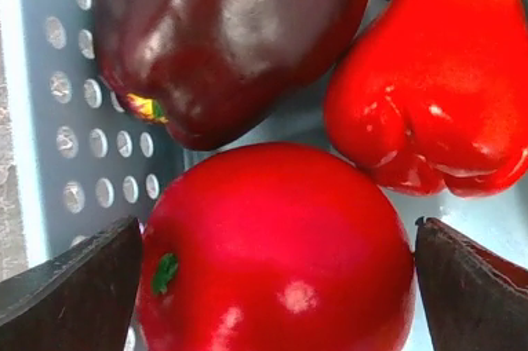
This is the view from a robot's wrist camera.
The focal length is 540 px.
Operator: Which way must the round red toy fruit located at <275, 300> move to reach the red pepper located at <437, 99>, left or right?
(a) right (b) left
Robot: a
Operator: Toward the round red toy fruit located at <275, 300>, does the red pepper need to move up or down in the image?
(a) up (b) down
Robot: b
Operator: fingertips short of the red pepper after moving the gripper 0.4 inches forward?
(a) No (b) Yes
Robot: b
